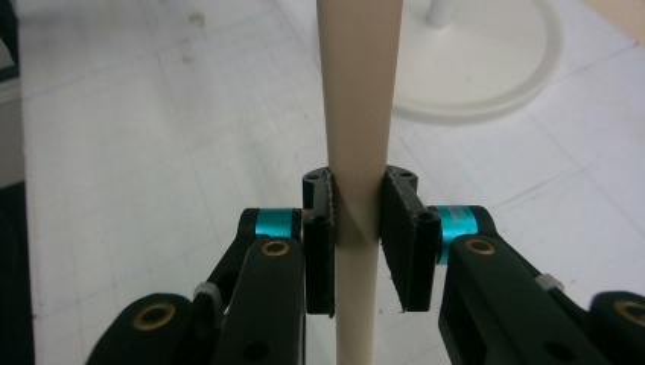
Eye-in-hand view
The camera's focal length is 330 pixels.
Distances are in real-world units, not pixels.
**What is the Euclidean distance between the spot at (288, 190) and the spot at (466, 300)?**
0.184 meters

**does the spot at (70, 35) sit closer to the lens than the spot at (466, 300) does
Reply YES or NO.**
NO

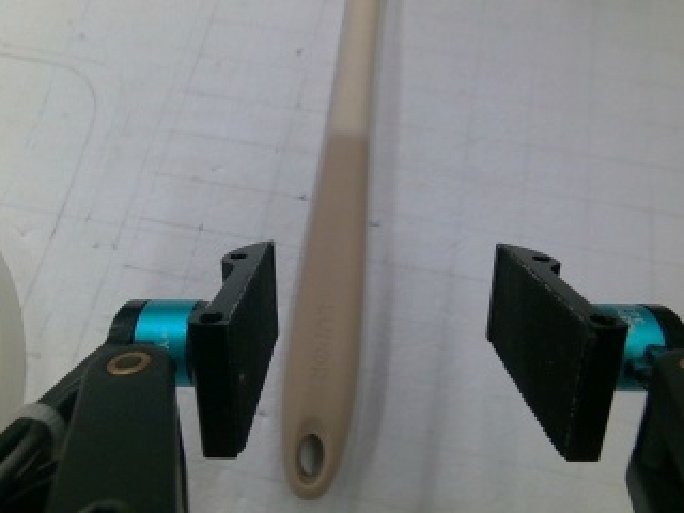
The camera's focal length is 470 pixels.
**What is the Euclidean distance between the spot at (69, 75) and the spot at (195, 460)?**
0.169 meters

